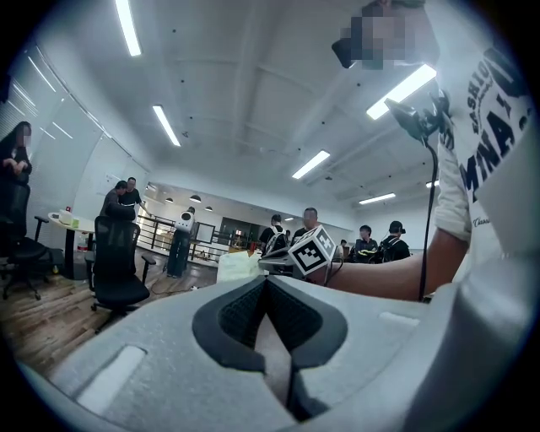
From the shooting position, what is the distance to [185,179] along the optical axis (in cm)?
349.5

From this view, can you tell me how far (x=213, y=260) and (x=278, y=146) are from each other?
12.777 ft

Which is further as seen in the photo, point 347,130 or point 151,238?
point 151,238

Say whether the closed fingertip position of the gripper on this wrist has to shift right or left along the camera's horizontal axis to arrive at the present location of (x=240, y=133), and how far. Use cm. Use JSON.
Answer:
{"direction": "left", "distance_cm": 73.2}

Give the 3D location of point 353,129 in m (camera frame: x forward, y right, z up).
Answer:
(2.088, 1.798, 1.788)

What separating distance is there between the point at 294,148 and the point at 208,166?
2.681 meters

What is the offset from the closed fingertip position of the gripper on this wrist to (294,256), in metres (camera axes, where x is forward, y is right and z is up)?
(0.159, 0.050, -0.038)

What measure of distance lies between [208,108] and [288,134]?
6.557ft

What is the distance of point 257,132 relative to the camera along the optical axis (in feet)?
9.494

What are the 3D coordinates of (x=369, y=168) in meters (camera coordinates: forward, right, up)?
(2.877, 2.787, 1.278)

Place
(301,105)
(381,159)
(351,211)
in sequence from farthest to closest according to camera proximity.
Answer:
(351,211) > (381,159) > (301,105)

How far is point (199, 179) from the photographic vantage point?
3.619 meters

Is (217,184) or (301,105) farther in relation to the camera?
(217,184)

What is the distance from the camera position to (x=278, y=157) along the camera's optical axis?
3.663 meters

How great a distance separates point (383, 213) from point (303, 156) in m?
3.837

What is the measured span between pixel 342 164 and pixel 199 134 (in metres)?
4.181

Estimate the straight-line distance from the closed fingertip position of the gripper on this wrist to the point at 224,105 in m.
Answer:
3.357

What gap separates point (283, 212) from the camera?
13.807 ft

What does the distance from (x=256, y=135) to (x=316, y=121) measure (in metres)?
1.544

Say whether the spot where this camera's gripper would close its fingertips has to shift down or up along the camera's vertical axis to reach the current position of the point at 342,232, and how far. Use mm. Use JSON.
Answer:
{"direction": "down", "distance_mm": 783}

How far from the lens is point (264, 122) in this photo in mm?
2600

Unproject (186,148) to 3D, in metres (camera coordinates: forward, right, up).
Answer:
(3.547, -2.738, 2.188)

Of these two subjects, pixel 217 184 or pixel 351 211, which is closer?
pixel 217 184

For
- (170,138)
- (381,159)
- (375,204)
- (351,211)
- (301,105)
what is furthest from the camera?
(351,211)

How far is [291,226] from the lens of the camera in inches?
241.60

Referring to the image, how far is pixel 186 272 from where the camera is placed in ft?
8.346

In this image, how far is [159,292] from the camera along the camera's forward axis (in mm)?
1416
